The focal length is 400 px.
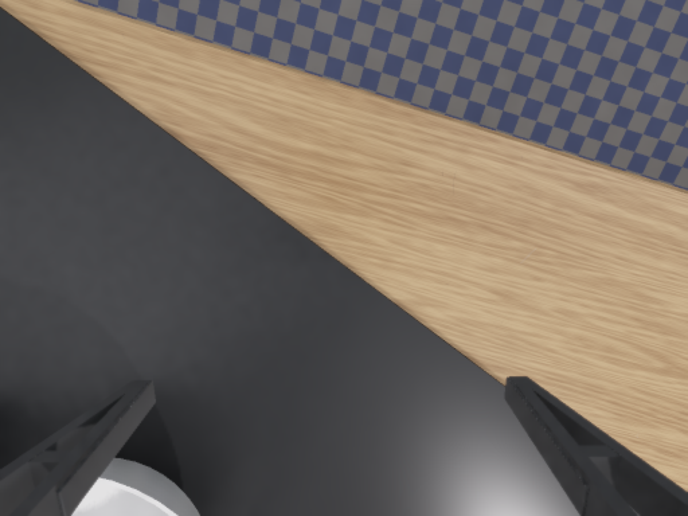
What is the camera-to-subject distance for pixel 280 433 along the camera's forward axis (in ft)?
0.809

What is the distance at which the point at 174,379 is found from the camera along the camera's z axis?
236mm

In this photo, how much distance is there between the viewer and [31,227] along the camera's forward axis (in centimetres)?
21.0

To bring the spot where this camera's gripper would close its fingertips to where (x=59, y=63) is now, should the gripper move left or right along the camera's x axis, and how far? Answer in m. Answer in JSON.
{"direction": "left", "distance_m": 0.129}

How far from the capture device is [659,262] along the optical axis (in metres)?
0.218

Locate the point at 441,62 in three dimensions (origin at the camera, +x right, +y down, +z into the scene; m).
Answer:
(0.181, -0.364, 0.750)

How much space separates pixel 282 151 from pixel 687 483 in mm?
326

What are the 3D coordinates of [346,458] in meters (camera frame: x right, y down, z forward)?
(0.001, 0.125, 0.252)

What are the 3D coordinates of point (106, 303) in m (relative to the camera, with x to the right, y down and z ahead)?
(-0.131, 0.025, 0.222)

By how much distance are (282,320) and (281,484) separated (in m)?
0.115

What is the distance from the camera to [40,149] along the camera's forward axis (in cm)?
19.9

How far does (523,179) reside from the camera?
0.674ft

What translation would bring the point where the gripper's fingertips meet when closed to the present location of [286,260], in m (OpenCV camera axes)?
(-0.027, -0.033, 0.111)

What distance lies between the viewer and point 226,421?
24.4 cm

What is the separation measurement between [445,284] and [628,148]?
0.796m

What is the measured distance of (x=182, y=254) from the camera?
214 mm

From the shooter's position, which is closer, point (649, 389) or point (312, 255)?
point (312, 255)

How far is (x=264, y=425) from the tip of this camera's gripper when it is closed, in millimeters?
162

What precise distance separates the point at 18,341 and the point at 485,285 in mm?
265

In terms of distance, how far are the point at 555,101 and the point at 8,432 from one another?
0.899 m

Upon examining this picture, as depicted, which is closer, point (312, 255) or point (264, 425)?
point (312, 255)

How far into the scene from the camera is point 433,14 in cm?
72.8

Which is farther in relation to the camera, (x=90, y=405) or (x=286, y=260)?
(x=90, y=405)

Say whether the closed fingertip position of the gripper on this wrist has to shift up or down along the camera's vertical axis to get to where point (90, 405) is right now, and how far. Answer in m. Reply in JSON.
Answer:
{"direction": "down", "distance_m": 0.054}

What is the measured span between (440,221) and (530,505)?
20.1 centimetres
